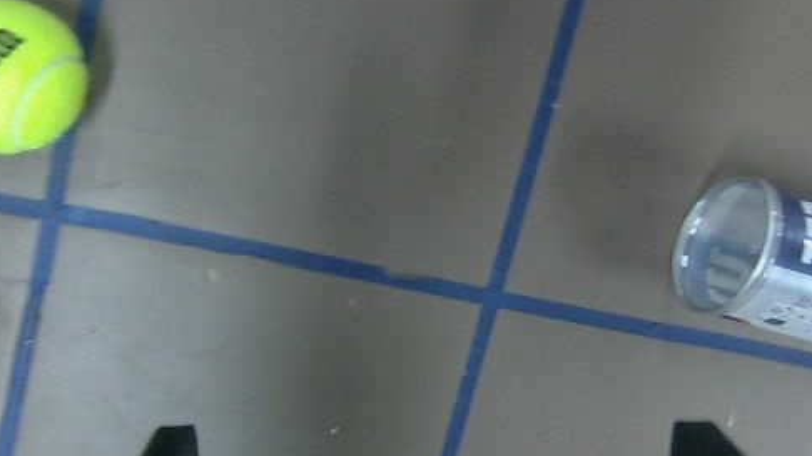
whats the distance to the tennis ball @ (x=0, y=64) from the gripper fingers
Measure in inches. Answer: 10.2
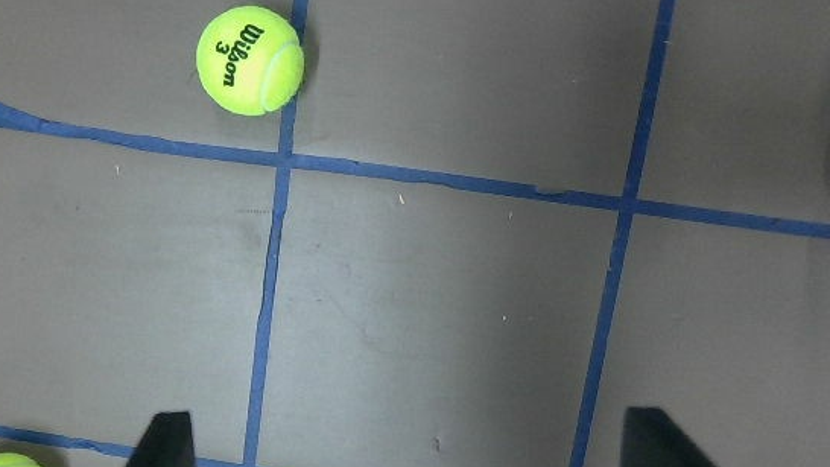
whats the distance to the tennis ball @ (x=247, y=55) from the gripper fingers
Measure in inches. Answer: 12.4
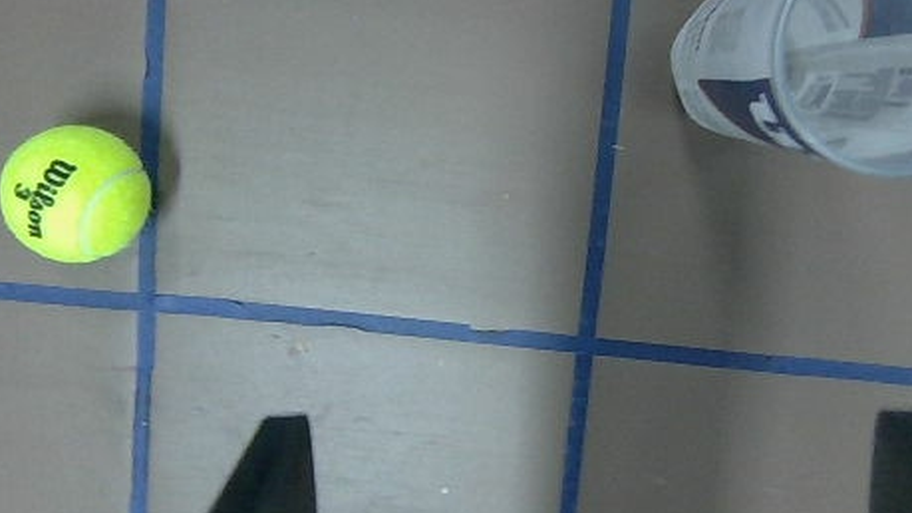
whats the distance to the tennis ball @ (x=74, y=181) from the gripper fingers
Measure in inches. Answer: 13.8
